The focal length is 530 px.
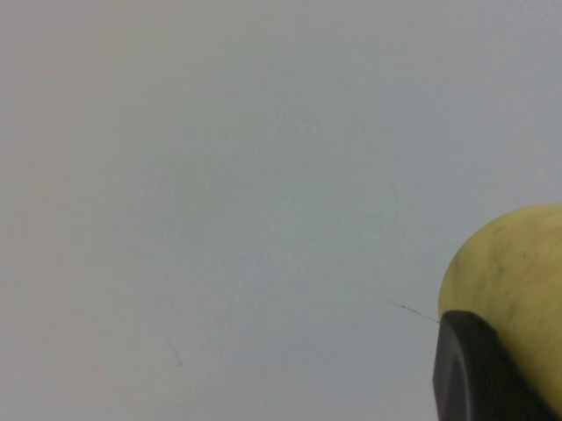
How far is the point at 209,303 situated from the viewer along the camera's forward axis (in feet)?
0.821

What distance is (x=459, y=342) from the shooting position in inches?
3.85

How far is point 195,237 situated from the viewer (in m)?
0.250

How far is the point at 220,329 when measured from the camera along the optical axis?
0.251 m

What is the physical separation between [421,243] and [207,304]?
106 millimetres

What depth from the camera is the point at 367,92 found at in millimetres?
258

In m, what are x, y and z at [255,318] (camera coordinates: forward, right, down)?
(0.252, -0.013, 0.049)

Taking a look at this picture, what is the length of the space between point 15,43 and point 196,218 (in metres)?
0.114

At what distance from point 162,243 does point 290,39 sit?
0.374 ft

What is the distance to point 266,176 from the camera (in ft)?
0.831

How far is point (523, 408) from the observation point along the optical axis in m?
0.077

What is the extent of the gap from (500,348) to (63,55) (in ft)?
0.745

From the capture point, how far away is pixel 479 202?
0.855 feet

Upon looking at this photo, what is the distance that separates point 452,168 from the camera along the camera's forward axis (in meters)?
0.260

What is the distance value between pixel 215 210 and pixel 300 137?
0.053 metres

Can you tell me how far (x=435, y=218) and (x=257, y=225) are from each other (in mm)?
86

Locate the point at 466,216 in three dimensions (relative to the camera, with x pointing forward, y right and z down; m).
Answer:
(0.260, 0.089, 0.001)

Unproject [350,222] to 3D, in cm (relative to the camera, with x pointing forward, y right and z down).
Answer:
(25.6, 3.3, 0.4)
